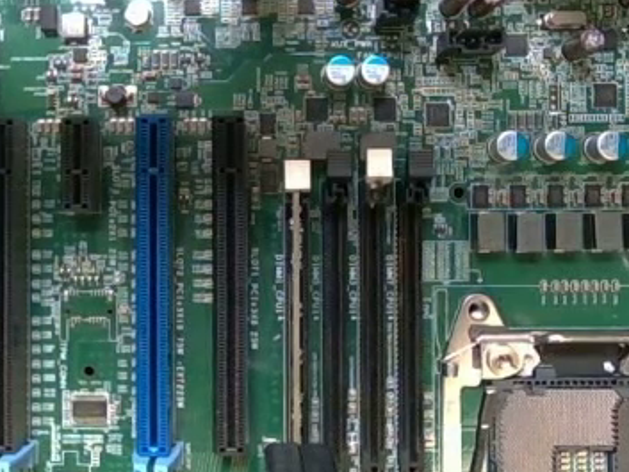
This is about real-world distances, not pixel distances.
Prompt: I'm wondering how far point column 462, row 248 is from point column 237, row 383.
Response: 2.8 inches

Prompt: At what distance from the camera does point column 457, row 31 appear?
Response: 7.4 inches

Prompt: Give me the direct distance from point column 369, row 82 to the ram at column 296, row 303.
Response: 2.5 inches

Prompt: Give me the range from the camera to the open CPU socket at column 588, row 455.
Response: 7.9 inches

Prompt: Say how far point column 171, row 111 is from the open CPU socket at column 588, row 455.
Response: 5.8 inches

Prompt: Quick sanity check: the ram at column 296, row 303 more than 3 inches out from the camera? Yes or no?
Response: yes

